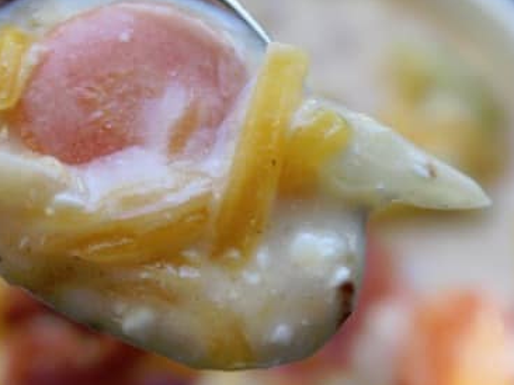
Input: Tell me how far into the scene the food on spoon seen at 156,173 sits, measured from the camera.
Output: Approximately 23 cm.
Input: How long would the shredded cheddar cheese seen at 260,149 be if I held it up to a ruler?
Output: Approximately 2 cm.
